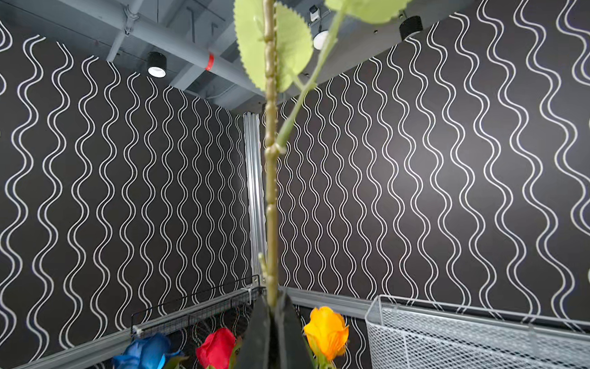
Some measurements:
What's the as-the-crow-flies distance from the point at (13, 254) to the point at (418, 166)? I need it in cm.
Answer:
roughly 74.5 centimeters
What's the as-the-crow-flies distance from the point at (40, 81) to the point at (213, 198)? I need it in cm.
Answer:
roughly 41.3 centimeters
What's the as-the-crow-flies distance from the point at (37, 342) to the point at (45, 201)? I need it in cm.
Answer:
roughly 21.6 centimeters
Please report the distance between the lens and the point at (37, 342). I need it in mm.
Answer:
340 millimeters, roughly.
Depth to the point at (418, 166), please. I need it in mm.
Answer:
That's 508 millimeters.
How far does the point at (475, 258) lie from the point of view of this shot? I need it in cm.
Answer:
About 44.6 centimeters.
